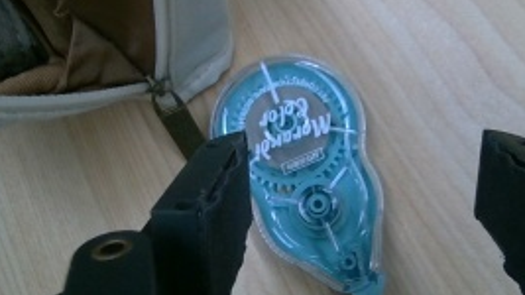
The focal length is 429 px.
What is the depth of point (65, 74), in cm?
11.1
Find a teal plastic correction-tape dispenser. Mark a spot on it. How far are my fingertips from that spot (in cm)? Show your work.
Where the fingertips would meet: pixel (361, 154), depth ≈ 11.2 cm
Teal plastic correction-tape dispenser: pixel (305, 180), depth ≈ 13.8 cm
Forward = object depth - fingertip depth = 13.8 - 11.2 = 2.6 cm
Right of the fingertips ≈ -1.6 cm
Down from the fingertips ≈ 1.0 cm
Total distance = √(forward² + right² + down²) = √(2.6² + (-1.6)² + 1.0²) = 3.2 cm
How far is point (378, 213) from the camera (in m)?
0.14
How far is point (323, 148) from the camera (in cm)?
13.9
